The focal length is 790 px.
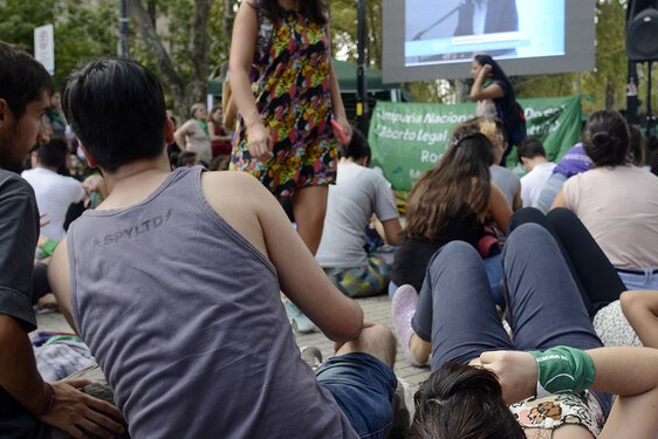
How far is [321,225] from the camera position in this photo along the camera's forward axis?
4.52 meters

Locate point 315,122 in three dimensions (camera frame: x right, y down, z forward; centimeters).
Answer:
(-7, -54, 444)

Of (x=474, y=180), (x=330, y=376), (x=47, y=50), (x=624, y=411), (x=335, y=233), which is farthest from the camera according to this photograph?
(x=47, y=50)

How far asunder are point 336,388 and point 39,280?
3257 millimetres

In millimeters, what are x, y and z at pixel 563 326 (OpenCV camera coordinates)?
(823, 374, 2683)

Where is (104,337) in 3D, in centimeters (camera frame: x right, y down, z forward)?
(-56, 30, 204)

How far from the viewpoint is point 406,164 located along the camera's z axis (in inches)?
397

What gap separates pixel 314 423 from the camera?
6.52ft

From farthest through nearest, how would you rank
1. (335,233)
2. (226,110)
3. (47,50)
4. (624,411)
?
(47,50), (335,233), (226,110), (624,411)

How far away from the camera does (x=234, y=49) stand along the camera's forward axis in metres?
4.21

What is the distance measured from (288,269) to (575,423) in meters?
0.85

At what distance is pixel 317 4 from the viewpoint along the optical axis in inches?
175

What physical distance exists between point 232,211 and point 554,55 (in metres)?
10.3

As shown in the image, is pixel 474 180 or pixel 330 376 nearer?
pixel 330 376

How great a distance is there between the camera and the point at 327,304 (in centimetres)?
218

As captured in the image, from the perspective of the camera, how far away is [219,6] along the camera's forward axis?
30.8 meters

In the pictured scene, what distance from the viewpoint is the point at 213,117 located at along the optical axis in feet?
46.6

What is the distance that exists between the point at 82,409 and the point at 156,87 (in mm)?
1084

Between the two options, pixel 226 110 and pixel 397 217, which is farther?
pixel 397 217

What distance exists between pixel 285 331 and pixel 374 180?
4.04 meters

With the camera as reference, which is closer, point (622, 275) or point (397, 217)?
point (622, 275)

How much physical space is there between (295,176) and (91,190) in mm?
3382

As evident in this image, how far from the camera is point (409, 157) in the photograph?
10.1 meters
